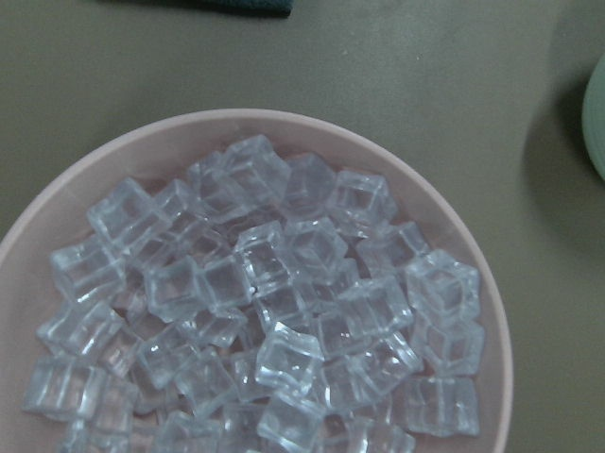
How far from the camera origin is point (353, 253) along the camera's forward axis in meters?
0.212

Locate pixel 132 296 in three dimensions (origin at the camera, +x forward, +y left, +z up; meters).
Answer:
(0.206, 0.081, -0.034)

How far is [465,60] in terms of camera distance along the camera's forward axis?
0.282m

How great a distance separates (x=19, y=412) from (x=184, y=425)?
0.069 m

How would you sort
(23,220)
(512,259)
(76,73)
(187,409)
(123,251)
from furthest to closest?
(512,259) > (76,73) > (187,409) > (123,251) > (23,220)

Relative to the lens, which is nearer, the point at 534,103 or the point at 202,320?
the point at 202,320

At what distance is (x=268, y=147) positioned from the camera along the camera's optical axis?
0.184m

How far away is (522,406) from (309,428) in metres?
0.154

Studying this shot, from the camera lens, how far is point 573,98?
0.944ft

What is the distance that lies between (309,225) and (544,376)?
0.196 metres

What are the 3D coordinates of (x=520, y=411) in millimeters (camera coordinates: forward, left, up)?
(277, -138, -119)

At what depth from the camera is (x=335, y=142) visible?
174 mm

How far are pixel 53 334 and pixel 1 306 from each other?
3.1 centimetres

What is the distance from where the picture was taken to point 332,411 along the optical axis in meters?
0.212

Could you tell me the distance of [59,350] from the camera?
0.185 meters

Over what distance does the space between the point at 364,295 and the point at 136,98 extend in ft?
0.577

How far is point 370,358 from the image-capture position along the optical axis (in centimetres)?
20.5

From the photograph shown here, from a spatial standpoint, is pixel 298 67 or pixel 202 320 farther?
pixel 298 67

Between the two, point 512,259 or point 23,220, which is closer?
point 23,220

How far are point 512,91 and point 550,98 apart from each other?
0.087 ft

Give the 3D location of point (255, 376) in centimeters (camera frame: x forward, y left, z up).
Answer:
(21.0, 2.3, -7.3)

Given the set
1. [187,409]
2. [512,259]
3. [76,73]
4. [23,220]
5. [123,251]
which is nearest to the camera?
[23,220]

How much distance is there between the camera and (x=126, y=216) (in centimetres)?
18.4
